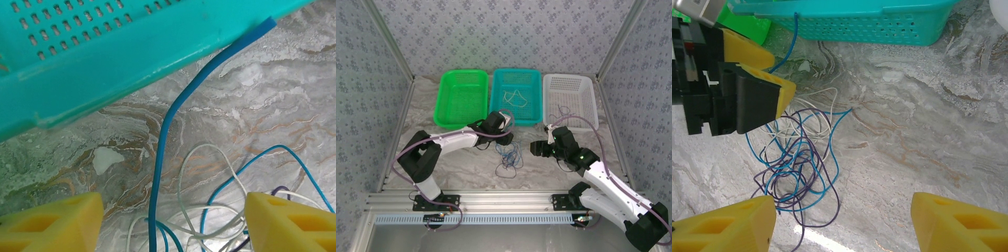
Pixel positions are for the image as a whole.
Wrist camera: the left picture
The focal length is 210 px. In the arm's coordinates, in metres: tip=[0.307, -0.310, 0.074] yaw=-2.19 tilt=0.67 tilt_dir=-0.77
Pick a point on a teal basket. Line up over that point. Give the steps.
Teal basket: at (131, 63)
Where the gripper would land: (164, 192)
Offset right in the image ≈ -0.016 m
Offset up in the image ≈ 0.040 m
Image right, in the arm's axes = (cos(yaw), sin(yaw)) = (cos(-2.19), sin(-2.19)) = (-0.580, -0.814)
Image up, in the arm's axes = (-sin(yaw), cos(yaw)) = (0.814, -0.580)
Move = offset right × image right + offset up × image up = -0.016 × (-0.580, -0.814) + 0.040 × (0.814, -0.580) = (0.042, -0.010) m
Goal = tip + move = (0.307, -0.310) + (0.042, -0.010) = (0.349, -0.320) m
Distance to move = √(0.042² + (-0.010)²) = 0.043 m
Already lined up (within 0.02 m)? 0.043 ≥ 0.02, so no
